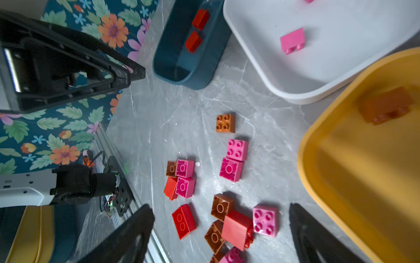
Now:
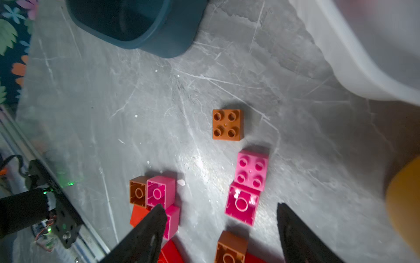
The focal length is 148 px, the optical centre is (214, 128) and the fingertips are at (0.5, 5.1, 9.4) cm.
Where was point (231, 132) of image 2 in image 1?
[225, 126]
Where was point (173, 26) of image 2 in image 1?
[200, 73]
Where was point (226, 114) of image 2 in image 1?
[223, 117]
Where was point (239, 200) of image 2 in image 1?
[228, 166]
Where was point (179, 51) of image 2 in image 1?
[203, 86]
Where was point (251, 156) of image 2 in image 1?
[236, 140]
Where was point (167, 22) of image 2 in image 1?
[197, 71]
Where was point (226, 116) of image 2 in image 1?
[223, 118]
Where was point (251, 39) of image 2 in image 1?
[240, 78]
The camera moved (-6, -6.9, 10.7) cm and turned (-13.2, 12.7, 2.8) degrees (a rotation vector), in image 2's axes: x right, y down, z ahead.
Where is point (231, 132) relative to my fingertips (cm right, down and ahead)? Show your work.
Match in image 1: (225, 126)
Lens distortion: small
Without the rotation = (225, 126) rotated by (13.2, -12.7, -2.8) degrees = (191, 91)
Parallax in y = 91 - 132 = -41 px
Pixels from centre = 91 - 128 = -37 px
Depth = (focal length * move down - pixels from centre * move ahead) / parallax = (148 * (-6.9) - (-37) * 10.7) / (-41) = (-1021.2 - (-395.9)) / (-41) = -625.3 / (-41) = 15.3 cm
Right of the camera = (x - centre x) * depth / focal length = (231 - 214) * 15.3 / 148 = 1.8 cm
Down from the camera = (y - centre y) * depth / focal length = (132 - 128) * 15.3 / 148 = 0.4 cm
From the fingertips = (right, down, depth) - fingertips = (1.8, 0.4, 15.3) - (0.5, 5.1, 9.4) = (1.3, -4.7, 5.9) cm
Between the fingers? no
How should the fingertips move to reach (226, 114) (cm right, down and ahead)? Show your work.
Match in image 1: (223, 117)
Lens distortion: small
Without the rotation = (223, 117) rotated by (13.2, -12.7, -2.8) degrees = (188, 81)
Parallax in x = 188 - 226 = -38 px
Pixels from centre = 188 - 214 = -26 px
Depth = (focal length * move right - pixels from centre * move ahead) / parallax = (148 * (-6) - (-26) * 10.7) / (-38) = (-888 - (-278.2)) / (-38) = -609.8 / (-38) = 16.0 cm
Right of the camera = (x - centre x) * depth / focal length = (226 - 214) * 16.0 / 148 = 1.3 cm
Down from the camera = (y - centre y) * depth / focal length = (114 - 128) * 16.0 / 148 = -1.5 cm
From the fingertips = (right, down, depth) - fingertips = (1.3, -1.5, 16.0) - (0.5, 5.1, 9.4) = (0.8, -6.6, 6.6) cm
Between the fingers? no
